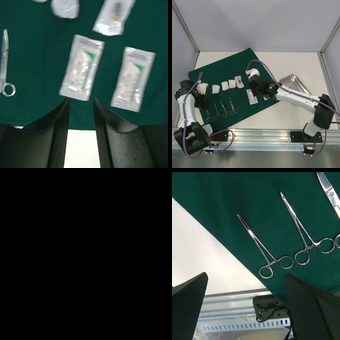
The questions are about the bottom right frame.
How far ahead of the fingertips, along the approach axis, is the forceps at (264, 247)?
Still 7.5 cm.
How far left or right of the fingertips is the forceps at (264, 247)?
About 2.9 cm right, I think.
